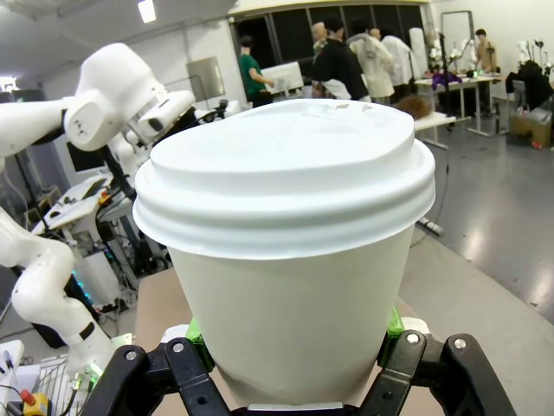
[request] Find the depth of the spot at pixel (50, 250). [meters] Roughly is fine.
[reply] 0.62 m
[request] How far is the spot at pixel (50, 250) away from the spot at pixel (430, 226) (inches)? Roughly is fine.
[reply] 96 in
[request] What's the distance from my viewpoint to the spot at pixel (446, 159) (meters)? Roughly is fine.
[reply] 3.35 m
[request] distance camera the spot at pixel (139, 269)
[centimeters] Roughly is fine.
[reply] 221 cm
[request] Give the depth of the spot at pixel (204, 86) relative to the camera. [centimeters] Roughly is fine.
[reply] 595 cm
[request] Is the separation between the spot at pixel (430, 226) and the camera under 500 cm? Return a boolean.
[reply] True
